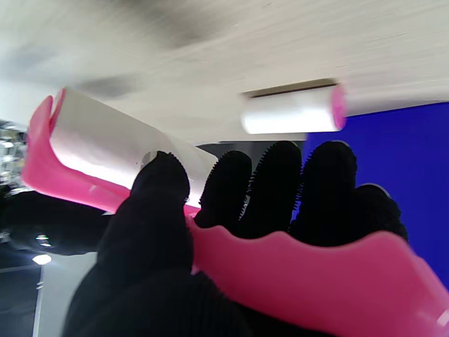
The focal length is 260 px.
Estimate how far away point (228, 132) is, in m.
0.520
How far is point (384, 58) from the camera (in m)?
0.191
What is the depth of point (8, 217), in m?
0.301
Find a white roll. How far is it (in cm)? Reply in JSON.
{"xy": [306, 110], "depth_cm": 24.5}
